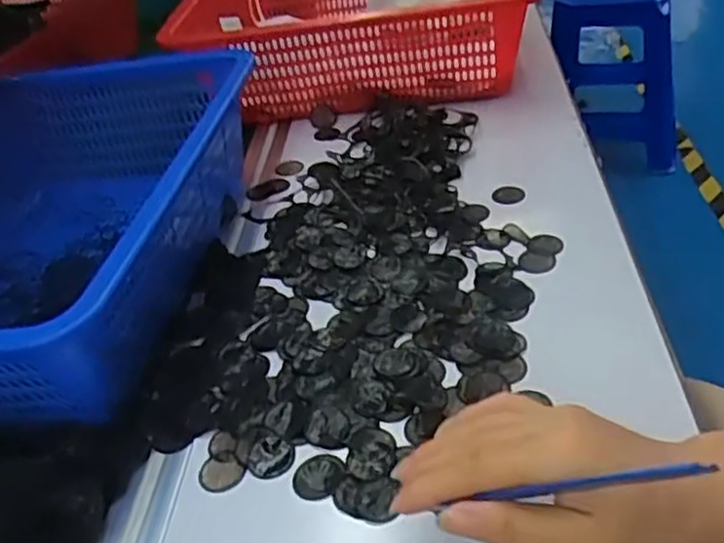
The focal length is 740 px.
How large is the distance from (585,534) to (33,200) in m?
0.63

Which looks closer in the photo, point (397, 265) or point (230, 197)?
point (397, 265)

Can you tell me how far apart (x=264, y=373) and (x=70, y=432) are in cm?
12.4

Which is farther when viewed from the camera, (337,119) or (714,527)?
(337,119)

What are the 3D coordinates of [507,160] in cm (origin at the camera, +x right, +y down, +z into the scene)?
(13.2, -10.1, 66.6)

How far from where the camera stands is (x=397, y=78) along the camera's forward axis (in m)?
0.75

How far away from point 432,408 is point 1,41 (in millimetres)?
709

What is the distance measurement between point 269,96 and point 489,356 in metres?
0.42

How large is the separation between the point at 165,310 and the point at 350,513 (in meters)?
0.23

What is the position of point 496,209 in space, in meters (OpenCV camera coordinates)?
(0.113, -0.052, 0.613)

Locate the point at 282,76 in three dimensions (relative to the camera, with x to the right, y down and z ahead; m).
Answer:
(-0.082, -0.200, 0.753)

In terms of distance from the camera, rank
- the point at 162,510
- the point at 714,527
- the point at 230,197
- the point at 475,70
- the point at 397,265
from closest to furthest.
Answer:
the point at 714,527 → the point at 162,510 → the point at 397,265 → the point at 230,197 → the point at 475,70

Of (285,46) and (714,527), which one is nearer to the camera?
(714,527)

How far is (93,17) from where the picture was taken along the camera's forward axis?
100.2 cm

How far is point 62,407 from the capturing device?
456mm

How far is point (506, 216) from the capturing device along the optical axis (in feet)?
1.99

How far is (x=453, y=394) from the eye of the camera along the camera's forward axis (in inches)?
18.19

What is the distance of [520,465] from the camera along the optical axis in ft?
1.03

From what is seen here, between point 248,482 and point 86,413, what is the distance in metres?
0.11

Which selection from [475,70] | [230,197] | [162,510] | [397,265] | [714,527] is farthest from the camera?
[475,70]

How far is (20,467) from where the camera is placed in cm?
44.2

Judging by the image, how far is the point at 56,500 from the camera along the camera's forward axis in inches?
16.80

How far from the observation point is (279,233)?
0.62 m
